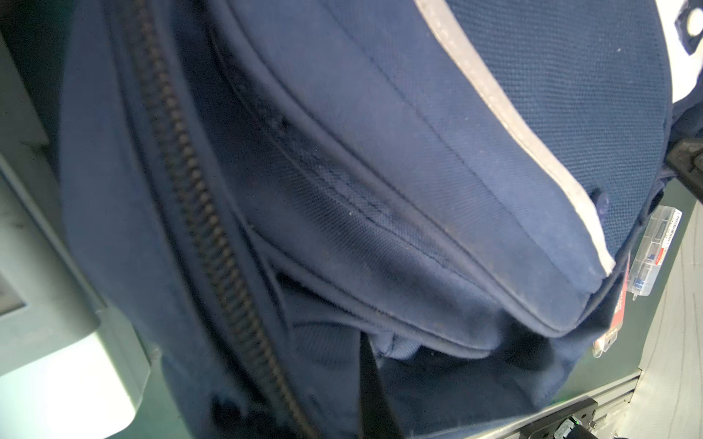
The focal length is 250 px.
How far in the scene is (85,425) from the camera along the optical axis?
0.312ft

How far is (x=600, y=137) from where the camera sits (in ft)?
0.37

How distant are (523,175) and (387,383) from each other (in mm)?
116

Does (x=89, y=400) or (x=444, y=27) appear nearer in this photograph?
(x=444, y=27)

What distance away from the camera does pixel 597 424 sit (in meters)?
0.43

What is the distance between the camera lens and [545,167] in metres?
0.10

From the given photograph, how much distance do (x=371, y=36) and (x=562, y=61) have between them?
0.08m

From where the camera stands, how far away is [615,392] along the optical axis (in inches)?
17.25

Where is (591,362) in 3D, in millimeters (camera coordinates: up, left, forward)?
(-210, -366, 369)

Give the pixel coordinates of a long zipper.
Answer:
[212, 235]

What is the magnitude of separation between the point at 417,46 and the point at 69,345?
0.14 m

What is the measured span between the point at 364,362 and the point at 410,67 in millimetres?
82

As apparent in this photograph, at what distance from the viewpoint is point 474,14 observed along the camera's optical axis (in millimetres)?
70

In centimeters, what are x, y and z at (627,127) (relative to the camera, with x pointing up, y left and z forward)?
(3.8, -13.4, 11.8)

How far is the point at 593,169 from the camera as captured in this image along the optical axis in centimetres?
11.7

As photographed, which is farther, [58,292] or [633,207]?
[633,207]

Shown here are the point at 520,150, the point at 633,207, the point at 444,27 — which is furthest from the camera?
the point at 633,207

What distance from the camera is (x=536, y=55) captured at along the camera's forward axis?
0.09 m
